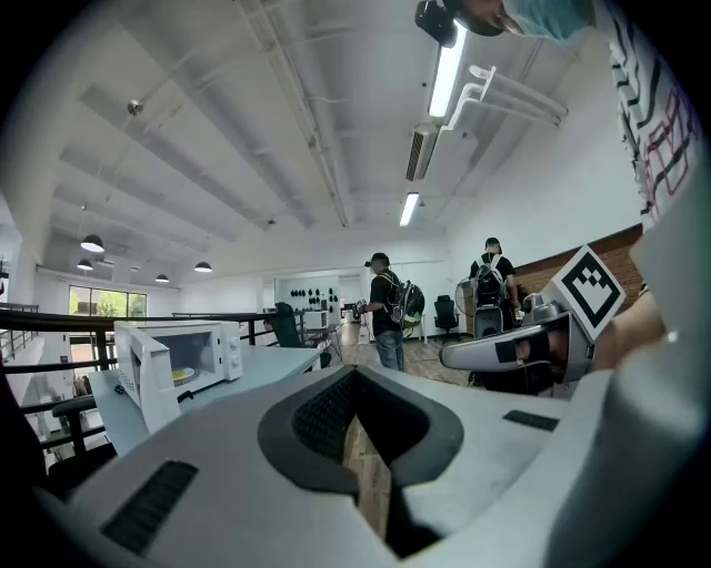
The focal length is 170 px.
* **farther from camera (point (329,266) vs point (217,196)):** Point (329,266)
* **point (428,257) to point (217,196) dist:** 571cm
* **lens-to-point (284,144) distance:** 218cm
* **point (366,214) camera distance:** 453cm
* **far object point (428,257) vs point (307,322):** Point (428,257)
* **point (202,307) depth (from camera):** 481cm
